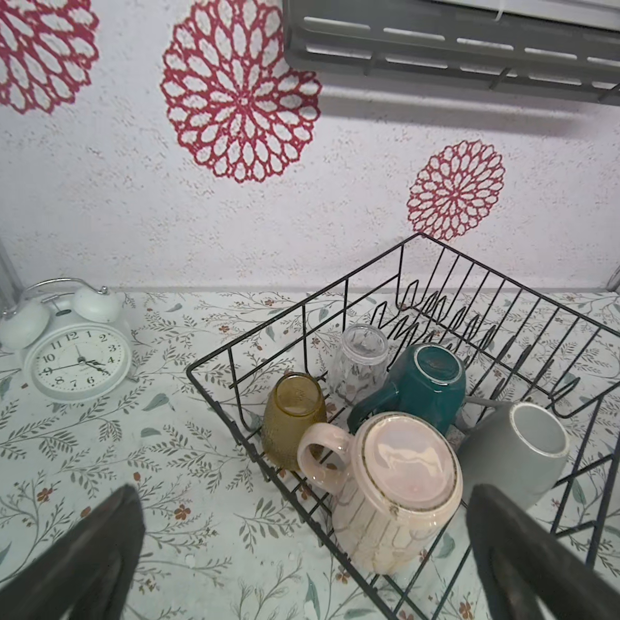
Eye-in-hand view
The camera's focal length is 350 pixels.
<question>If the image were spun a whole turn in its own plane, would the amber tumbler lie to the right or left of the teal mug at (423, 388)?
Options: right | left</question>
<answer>left</answer>
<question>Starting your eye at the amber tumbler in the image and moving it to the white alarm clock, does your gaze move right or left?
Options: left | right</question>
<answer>left</answer>
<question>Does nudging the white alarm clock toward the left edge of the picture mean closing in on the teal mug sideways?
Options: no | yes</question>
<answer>no</answer>
